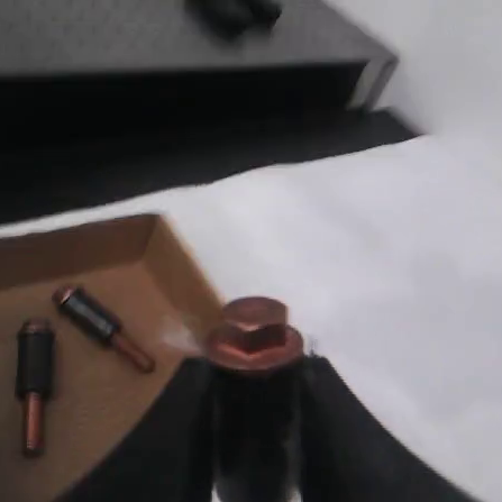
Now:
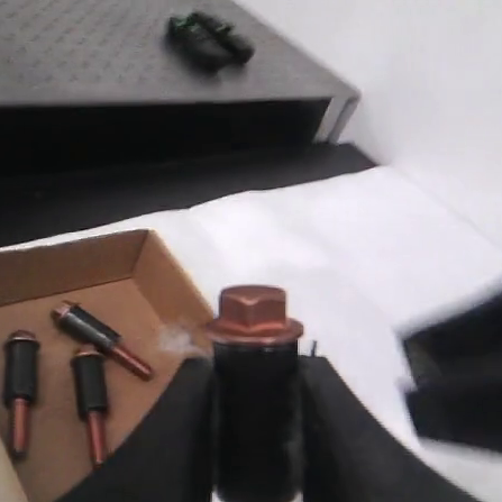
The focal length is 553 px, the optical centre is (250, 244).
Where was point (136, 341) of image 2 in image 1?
[142, 330]
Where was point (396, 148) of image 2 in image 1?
[439, 116]
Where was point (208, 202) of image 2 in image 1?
[227, 177]
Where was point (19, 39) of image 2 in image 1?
[27, 3]
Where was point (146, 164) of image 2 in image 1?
[163, 136]
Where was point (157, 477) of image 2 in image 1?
on the gripper
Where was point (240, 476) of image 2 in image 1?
moved
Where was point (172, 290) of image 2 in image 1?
[181, 275]
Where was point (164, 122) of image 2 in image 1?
[181, 91]
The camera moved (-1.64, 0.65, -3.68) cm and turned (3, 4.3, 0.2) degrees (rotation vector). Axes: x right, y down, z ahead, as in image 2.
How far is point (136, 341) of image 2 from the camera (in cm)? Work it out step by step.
Same point in image 1: (142, 330)
Lens distortion: small
Corrected for the turn = (142, 330) rotated by (-3, -4.3, -0.2) degrees = (97, 362)
Shift in x = 97 - 136 = -39 px
Pixels from centre = 97 - 250 = -153 px
Depth = (focal length × move right - pixels from centre × move ahead) / shift = (553 × (-1.64) - (-153) × (-3.68)) / (-39) = (-906.92 - 563.04) / (-39) = -1469.96 / (-39) = 37.7 cm
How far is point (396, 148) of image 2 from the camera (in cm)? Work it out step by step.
Same point in image 1: (439, 116)
Lens distortion: small
Corrected for the turn = (439, 116) rotated by (-3, -4.3, -0.2) degrees = (392, 148)
Shift in x = 392 - 396 = -4 px, too small to triangulate
Depth by eye ≈ 65.2 cm
